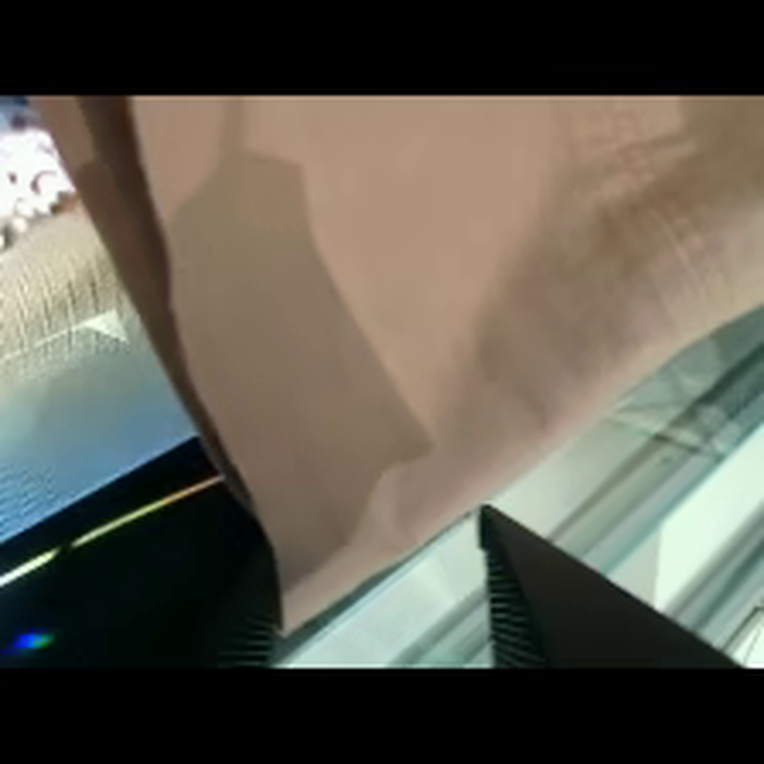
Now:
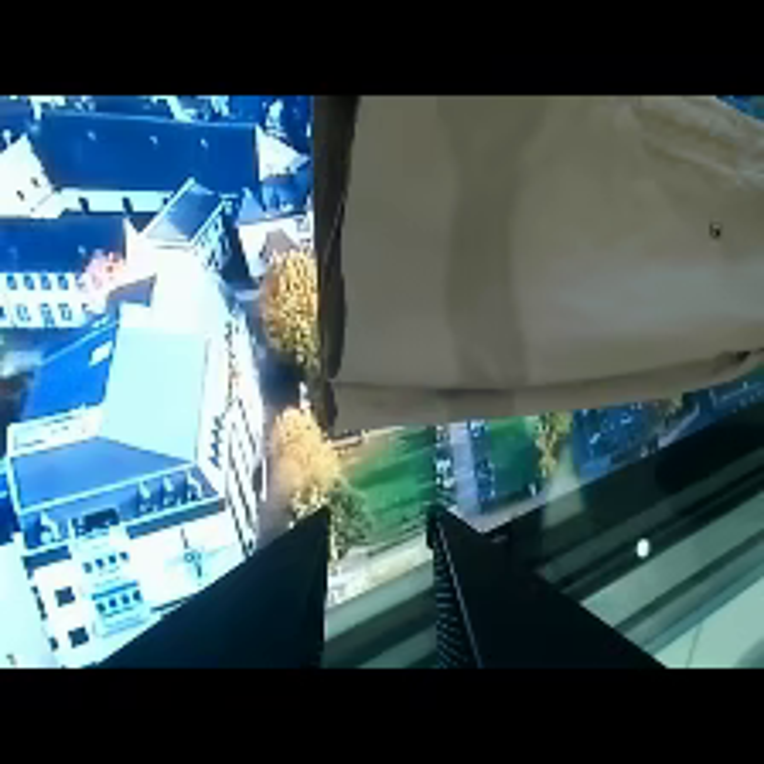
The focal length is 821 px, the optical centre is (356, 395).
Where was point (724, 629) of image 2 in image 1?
out of view
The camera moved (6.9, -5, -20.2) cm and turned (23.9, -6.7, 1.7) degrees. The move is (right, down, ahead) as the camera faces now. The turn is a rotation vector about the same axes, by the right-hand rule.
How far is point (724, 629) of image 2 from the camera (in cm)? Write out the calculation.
Same point in image 1: out of view, so can't triangulate
Depth by eye ≈ 49.3 cm
